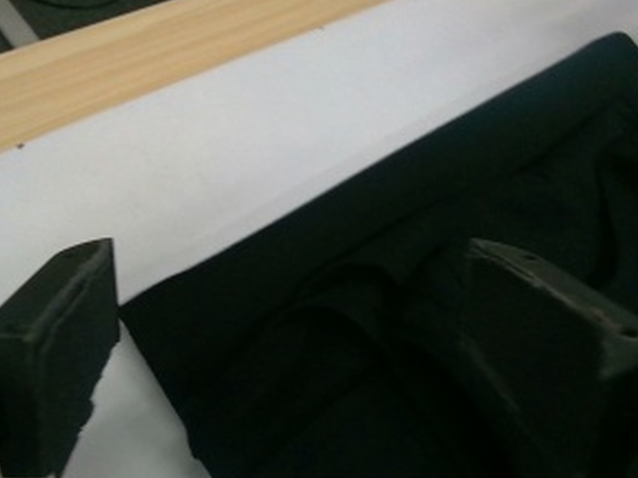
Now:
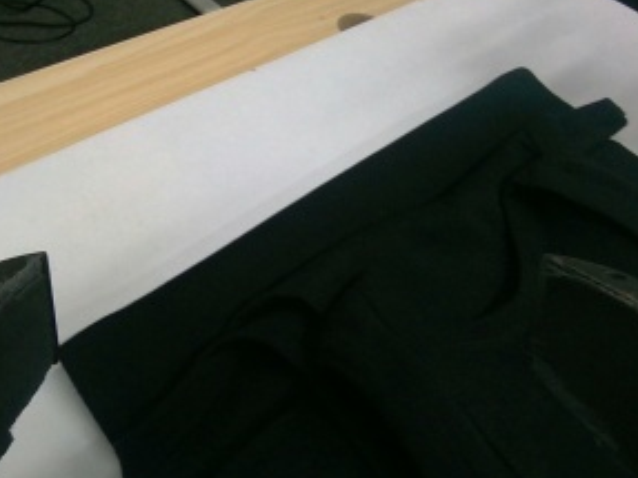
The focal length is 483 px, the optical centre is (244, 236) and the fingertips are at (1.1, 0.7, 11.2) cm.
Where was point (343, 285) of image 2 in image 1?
[425, 256]
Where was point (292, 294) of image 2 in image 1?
[368, 262]
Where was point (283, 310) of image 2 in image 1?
[359, 278]
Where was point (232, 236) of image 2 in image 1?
[302, 200]
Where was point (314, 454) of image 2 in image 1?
[388, 433]
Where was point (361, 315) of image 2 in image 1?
[447, 288]
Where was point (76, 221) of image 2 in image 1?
[137, 177]
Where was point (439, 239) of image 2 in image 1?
[527, 212]
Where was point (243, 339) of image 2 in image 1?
[315, 307]
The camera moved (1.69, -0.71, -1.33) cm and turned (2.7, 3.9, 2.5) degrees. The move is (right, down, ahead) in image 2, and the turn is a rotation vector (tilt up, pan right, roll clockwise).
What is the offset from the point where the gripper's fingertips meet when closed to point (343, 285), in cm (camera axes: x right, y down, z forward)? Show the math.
In image 1: (425, 256)
Lens distortion: small
Without the rotation = (425, 256) rotated by (-2.7, -3.9, -2.5) degrees = (390, 271)
Shift in x = 390 - 343 = 47 px
Pixels from centre = 390 - 244 = 146 px
Depth = (focal length * move right - pixels from centre * move ahead) / shift = (483 * 1.69 - 146 * (-1.33)) / 47 = (816.27 - (-194.18)) / 47 = 1010.45 / 47 = 21.5 cm
Right of the camera = (x - centre x) * depth / focal length = (343 - 244) * 21.5 / 483 = 4.4 cm
Down from the camera = (y - centre y) * depth / focal length = (285 - 236) * 21.5 / 483 = 2.2 cm
From the fingertips = (right, down, depth) - fingertips = (4.4, 2.2, 21.5) - (1.1, 0.7, 11.2) = (3.3, 1.5, 10.3) cm
Between the fingers? no
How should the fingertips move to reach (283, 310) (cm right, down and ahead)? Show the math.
In image 1: (359, 278)
Lens distortion: small
Without the rotation = (359, 278) rotated by (-2.7, -3.9, -2.5) degrees = (327, 296)
Shift in x = 327 - 283 = 44 px
Pixels from centre = 327 - 244 = 83 px
Depth = (focal length * move right - pixels from centre * move ahead) / shift = (483 * 1.69 - 83 * (-1.33)) / 44 = (816.27 - (-110.39)) / 44 = 926.66 / 44 = 21.1 cm
Right of the camera = (x - centre x) * depth / focal length = (283 - 244) * 21.1 / 483 = 1.7 cm
Down from the camera = (y - centre y) * depth / focal length = (310 - 236) * 21.1 / 483 = 3.2 cm
From the fingertips = (right, down, depth) - fingertips = (1.7, 3.2, 21.1) - (1.1, 0.7, 11.2) = (0.6, 2.5, 9.9) cm
Between the fingers? no
